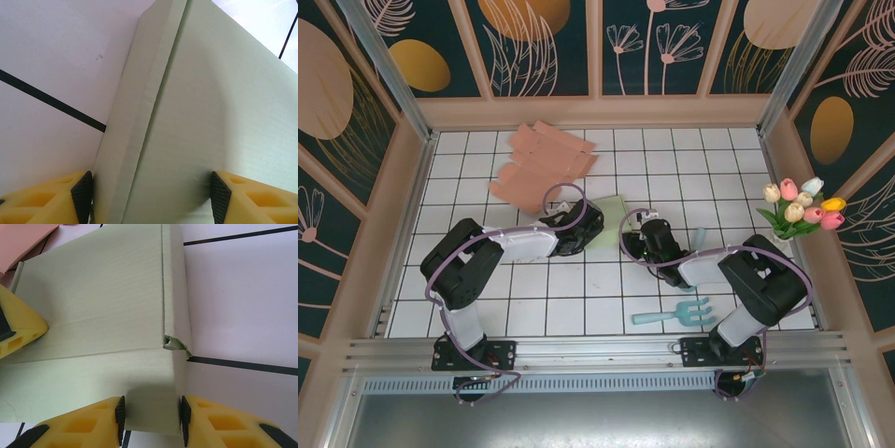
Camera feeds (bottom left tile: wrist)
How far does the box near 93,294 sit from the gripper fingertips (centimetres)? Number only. 8.1
